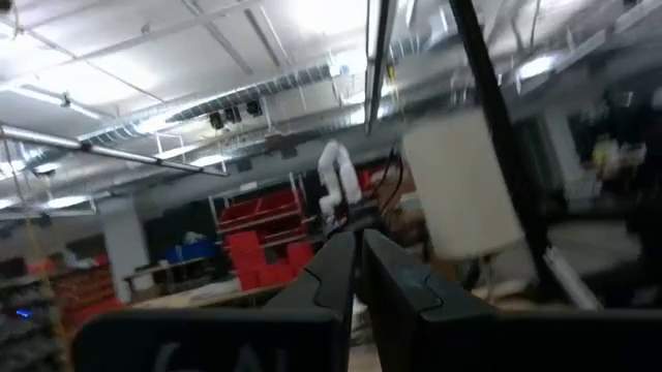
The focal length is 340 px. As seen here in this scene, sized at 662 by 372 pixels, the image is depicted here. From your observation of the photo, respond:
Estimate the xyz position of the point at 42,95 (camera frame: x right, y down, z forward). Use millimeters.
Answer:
(-2925, -947, 3330)

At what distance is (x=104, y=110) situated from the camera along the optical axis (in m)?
3.84

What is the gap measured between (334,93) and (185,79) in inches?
73.07

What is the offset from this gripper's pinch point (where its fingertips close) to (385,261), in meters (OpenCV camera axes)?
(0.002, -0.001, -0.028)

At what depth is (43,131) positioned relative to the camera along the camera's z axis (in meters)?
3.90

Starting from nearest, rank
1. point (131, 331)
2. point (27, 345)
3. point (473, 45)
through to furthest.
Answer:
point (131, 331) < point (473, 45) < point (27, 345)

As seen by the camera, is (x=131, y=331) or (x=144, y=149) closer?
(x=131, y=331)

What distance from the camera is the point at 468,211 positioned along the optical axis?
1.982 ft

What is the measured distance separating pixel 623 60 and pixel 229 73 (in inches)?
174.31

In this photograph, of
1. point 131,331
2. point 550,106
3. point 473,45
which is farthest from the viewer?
point 550,106

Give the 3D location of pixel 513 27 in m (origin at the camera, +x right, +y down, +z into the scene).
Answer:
(2.028, -1.833, 3.741)

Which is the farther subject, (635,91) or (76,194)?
(76,194)

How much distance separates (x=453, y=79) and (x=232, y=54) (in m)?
2.79

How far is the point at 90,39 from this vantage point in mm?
2876

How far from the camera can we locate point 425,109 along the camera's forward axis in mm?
4701

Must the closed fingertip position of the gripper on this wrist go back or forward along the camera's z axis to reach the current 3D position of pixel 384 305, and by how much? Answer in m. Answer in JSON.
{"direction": "back", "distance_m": 0.028}

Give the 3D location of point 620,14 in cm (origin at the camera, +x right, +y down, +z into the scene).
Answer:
(310.7, -189.9, 360.3)

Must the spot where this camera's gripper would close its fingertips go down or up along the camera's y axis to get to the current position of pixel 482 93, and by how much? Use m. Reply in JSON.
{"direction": "up", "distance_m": 0.219}

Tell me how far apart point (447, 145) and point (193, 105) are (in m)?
3.96

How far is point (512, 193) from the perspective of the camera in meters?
0.70

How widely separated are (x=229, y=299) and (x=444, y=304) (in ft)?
8.38

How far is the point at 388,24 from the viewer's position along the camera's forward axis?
3094mm

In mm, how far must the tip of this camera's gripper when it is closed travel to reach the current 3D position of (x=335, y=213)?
2375

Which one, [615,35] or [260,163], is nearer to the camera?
[615,35]

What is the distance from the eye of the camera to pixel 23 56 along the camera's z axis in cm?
286.5

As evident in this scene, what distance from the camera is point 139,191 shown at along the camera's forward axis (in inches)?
200.71

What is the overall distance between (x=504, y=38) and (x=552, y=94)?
1192 mm
